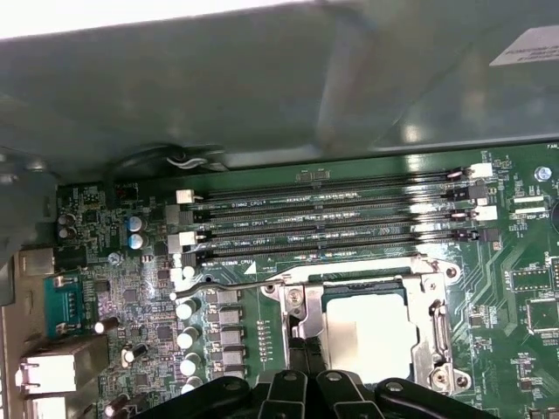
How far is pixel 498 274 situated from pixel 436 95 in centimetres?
11.9

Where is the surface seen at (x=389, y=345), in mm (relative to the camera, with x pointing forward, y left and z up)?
(171, -55, -65)

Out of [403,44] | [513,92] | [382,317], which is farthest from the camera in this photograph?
[382,317]

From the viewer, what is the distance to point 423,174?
17.8 centimetres

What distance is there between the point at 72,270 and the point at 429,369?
0.631 feet

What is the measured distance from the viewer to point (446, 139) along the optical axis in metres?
0.163

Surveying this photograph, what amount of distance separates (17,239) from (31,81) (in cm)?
8.4

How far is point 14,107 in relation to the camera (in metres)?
0.090

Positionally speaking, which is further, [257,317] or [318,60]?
[257,317]

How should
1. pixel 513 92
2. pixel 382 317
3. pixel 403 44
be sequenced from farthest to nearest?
pixel 382 317
pixel 513 92
pixel 403 44

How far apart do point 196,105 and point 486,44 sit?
0.074 metres

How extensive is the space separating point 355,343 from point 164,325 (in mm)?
100

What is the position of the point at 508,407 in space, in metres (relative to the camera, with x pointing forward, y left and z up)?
(0.175, -0.117, -0.099)

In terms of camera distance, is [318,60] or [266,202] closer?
[318,60]

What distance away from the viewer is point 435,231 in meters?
0.177

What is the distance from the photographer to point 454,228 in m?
0.176

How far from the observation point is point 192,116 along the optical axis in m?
0.111

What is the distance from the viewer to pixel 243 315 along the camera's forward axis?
18.2 cm

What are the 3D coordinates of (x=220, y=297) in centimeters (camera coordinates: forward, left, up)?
(17.7, 3.0, -4.2)

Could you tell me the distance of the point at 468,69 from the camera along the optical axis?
0.086m

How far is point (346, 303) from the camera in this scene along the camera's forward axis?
0.172 metres

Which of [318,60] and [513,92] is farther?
[513,92]

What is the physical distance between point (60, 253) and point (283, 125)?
12.6 centimetres
